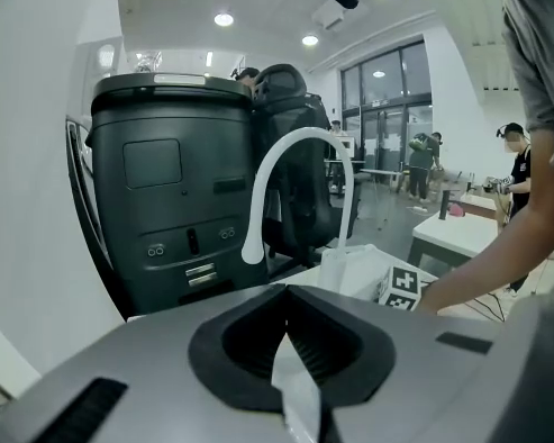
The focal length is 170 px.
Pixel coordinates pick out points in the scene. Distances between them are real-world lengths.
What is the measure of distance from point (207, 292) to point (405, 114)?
5746mm

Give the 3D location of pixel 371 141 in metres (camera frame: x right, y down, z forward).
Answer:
(3.030, -2.535, 4.595)

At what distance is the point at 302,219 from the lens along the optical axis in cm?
79.7

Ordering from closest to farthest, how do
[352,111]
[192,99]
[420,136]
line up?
1. [192,99]
2. [420,136]
3. [352,111]

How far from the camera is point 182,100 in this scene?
36.6 centimetres

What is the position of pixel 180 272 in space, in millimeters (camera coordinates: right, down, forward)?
(-313, 171, 509)

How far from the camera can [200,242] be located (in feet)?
1.721

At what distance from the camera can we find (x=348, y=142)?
2.950 m

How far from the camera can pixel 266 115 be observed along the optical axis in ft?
2.038

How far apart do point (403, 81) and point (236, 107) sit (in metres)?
5.685

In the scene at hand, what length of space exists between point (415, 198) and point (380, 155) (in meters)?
2.108

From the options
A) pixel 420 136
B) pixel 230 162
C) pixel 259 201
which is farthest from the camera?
pixel 420 136

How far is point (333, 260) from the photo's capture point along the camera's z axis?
0.344 meters

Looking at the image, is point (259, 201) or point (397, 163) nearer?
point (259, 201)

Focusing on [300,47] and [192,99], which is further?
[300,47]

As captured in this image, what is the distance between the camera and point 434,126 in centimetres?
270.5

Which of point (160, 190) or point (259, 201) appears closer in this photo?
point (259, 201)

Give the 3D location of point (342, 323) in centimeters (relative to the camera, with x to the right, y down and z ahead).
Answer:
(2.8, 4.6, 6.7)

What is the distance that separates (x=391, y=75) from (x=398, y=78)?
9.53 inches

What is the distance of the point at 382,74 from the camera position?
11.442 ft

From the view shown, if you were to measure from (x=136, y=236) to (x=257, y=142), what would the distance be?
611 millimetres

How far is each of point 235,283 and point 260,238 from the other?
0.499 metres

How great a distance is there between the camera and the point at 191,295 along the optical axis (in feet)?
1.789
